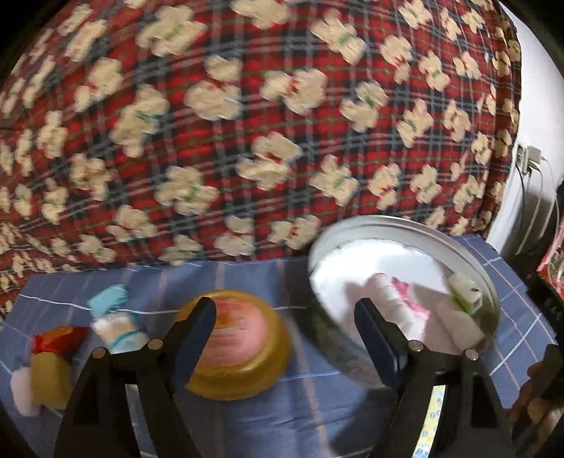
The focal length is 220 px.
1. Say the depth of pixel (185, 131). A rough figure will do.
Roughly 20 cm.
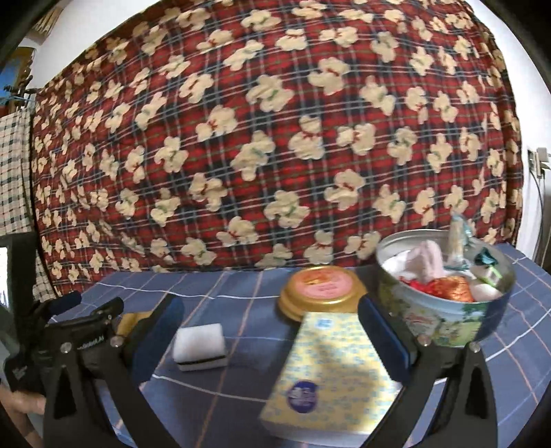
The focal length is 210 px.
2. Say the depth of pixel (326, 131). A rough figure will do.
Roughly 32 cm.
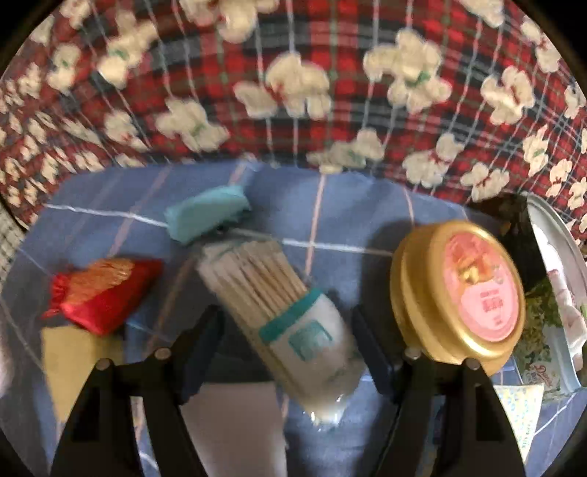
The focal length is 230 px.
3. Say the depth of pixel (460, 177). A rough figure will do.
Roughly 19 cm.
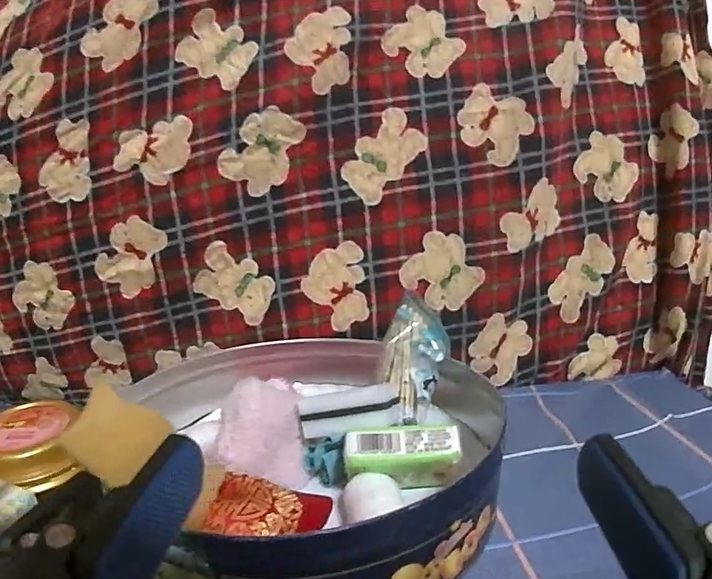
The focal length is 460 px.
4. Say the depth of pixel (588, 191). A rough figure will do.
Roughly 40 cm.
